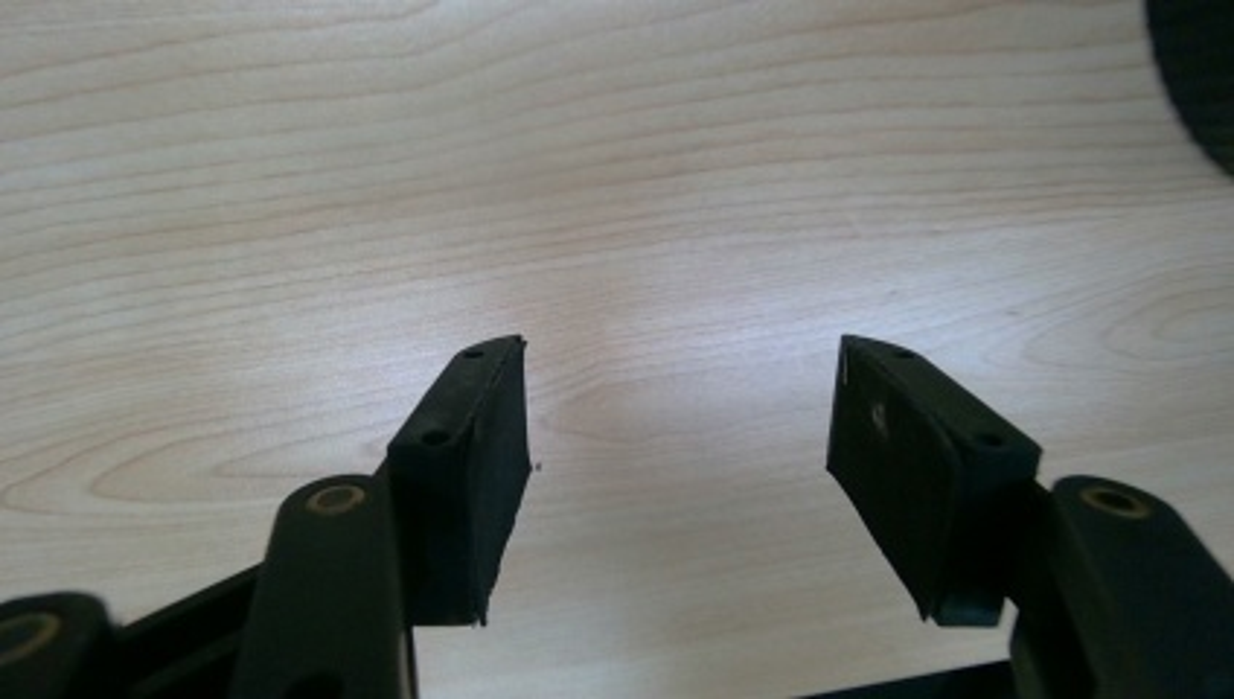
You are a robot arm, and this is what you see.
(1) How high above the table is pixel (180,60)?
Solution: 0.000 m
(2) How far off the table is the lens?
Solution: 0.200 m
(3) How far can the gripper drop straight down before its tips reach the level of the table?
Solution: 0.096 m
